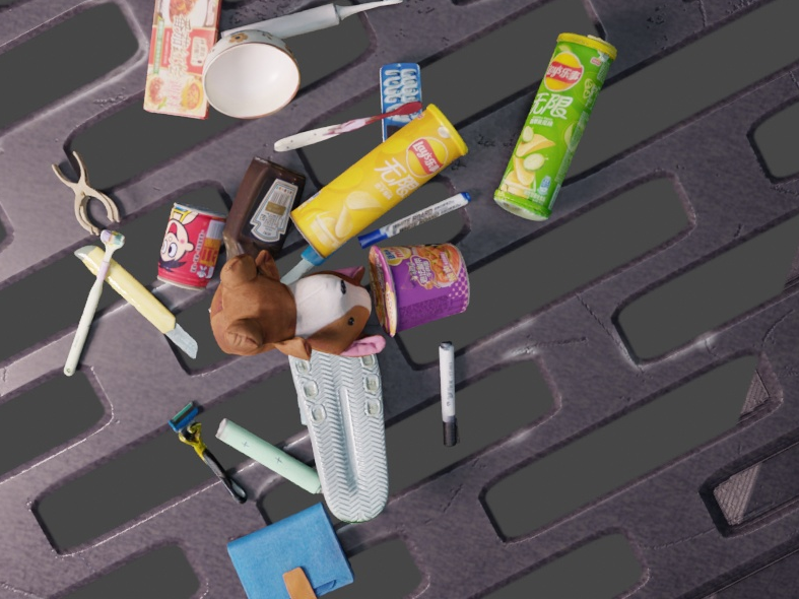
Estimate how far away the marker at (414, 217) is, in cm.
113.7
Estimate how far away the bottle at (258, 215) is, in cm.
110.9
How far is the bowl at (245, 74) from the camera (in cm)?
109.0
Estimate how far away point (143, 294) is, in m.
1.12
